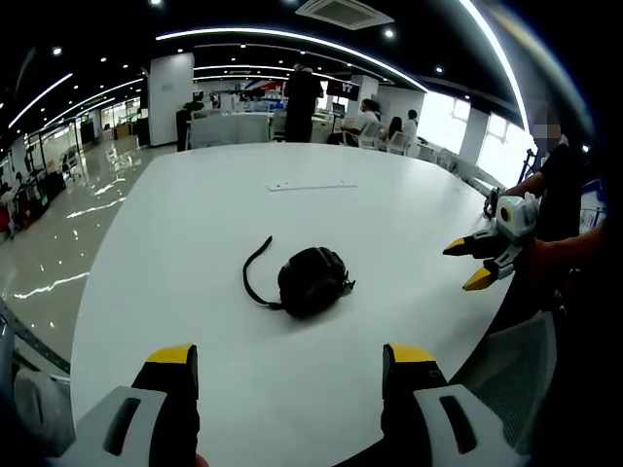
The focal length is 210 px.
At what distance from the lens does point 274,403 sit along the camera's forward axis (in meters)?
0.180

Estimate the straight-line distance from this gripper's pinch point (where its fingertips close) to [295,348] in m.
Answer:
0.138

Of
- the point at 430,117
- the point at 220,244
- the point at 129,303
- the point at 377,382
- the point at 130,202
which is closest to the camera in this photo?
the point at 377,382

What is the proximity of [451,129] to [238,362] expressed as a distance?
651.1cm

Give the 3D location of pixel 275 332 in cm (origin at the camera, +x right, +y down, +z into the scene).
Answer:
(-3.1, 10.9, 25.0)

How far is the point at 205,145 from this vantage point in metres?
0.916

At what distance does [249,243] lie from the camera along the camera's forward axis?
372 millimetres

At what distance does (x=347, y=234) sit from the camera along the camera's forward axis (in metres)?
0.428

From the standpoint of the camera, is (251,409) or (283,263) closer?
(251,409)

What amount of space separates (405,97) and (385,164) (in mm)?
6402

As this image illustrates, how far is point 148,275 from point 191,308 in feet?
0.372

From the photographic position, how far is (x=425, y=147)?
12.366ft

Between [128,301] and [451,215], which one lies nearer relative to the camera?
[128,301]

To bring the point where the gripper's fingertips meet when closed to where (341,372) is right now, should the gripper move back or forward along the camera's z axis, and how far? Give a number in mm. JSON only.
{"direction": "forward", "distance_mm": 100}

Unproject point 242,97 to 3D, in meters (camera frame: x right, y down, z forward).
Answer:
(-1.597, -4.175, 4.485)

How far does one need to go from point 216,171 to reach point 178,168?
17.8 centimetres

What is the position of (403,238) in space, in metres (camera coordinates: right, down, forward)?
(0.245, -0.021, 0.447)

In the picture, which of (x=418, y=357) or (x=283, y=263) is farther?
(x=283, y=263)

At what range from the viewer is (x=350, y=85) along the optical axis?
3256mm

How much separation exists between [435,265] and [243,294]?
399 millimetres

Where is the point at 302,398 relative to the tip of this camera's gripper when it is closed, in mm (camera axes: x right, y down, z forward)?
(-1, 111, 72)

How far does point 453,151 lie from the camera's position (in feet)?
13.179

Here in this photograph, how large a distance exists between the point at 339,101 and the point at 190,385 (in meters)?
5.669

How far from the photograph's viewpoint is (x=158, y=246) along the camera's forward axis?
333 mm

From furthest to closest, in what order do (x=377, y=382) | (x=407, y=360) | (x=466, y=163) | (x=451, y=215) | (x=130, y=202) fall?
(x=466, y=163), (x=451, y=215), (x=130, y=202), (x=377, y=382), (x=407, y=360)

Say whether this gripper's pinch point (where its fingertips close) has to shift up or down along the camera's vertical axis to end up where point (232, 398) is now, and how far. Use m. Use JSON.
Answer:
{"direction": "down", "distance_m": 0.109}

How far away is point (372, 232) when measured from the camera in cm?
45.0
